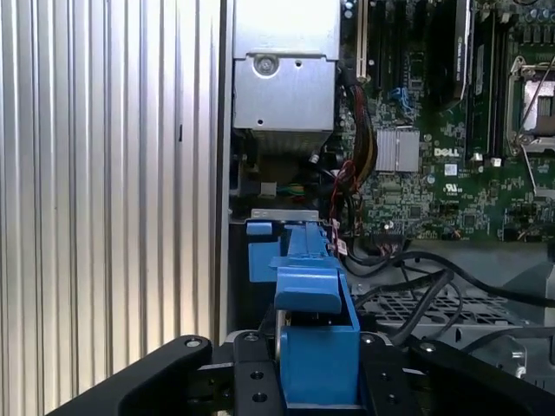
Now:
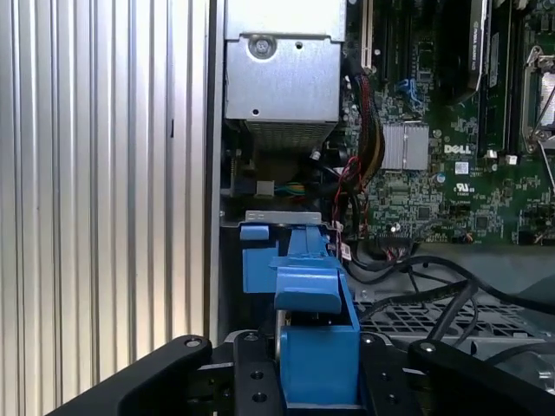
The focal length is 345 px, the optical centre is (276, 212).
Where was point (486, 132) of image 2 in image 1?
[473, 136]
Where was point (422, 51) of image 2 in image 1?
[413, 61]
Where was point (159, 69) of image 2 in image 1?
[168, 78]
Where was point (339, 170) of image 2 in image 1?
[335, 172]
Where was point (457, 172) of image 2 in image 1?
[446, 173]
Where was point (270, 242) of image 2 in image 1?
[273, 237]
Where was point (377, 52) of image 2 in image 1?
[371, 62]
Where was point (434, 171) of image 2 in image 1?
[424, 172]
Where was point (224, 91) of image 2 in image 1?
[232, 104]
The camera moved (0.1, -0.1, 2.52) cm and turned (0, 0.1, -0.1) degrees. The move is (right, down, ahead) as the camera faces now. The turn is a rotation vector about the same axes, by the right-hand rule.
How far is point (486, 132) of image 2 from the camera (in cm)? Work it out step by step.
Same point in image 1: (473, 136)
Lens distortion: small
With the camera's turn undone = (473, 136) rotated by (0, -0.1, 0.1) degrees = (472, 136)
Shift in x = 472 - 486 = -14 px
Pixels from centre = 472 - 276 = 196 px
Depth = (focal length * move right - pixels from centre * move ahead) / shift = (345 * 0.1 - 196 * 2.52) / (-14) = (34.5 - 493.92) / (-14) = -459.42 / (-14) = 32.8 cm
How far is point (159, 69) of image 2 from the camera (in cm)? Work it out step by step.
Same point in image 1: (168, 78)
Lens distortion: small
With the camera's turn undone = (168, 78) rotated by (0, -0.1, 0.1) degrees = (168, 78)
Shift in x = 168 - 159 = 9 px, too small to triangulate
Estimated depth: about 35.0 cm
